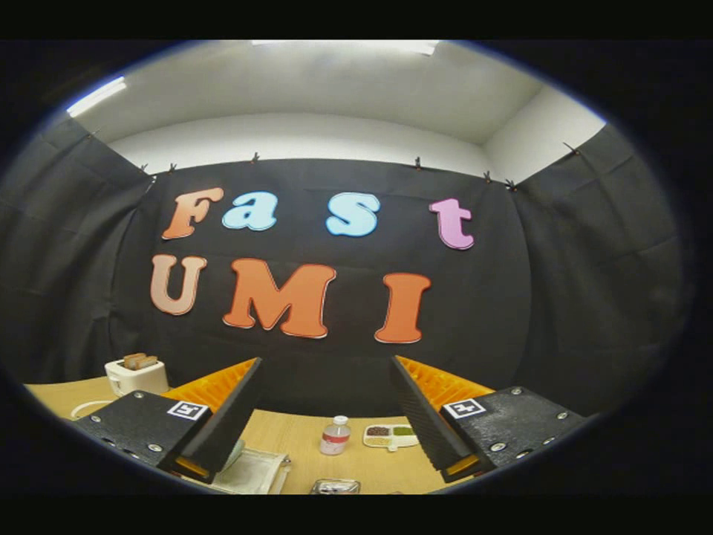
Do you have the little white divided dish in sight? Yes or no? yes
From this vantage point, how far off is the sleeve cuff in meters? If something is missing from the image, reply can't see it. can't see it
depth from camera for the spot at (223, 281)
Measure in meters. 0.816
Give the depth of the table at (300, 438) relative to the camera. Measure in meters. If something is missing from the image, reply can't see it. 0.545
